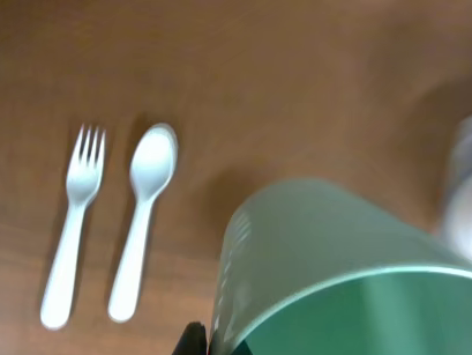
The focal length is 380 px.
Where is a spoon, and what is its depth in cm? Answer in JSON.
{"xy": [154, 157], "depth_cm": 30.6}
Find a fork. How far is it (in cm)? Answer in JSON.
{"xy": [88, 161], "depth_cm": 29.7}
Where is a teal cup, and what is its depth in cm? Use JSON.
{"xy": [369, 327], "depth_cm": 13.8}
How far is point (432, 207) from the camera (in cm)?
36.4
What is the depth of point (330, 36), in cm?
32.4
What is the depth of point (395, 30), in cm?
33.3
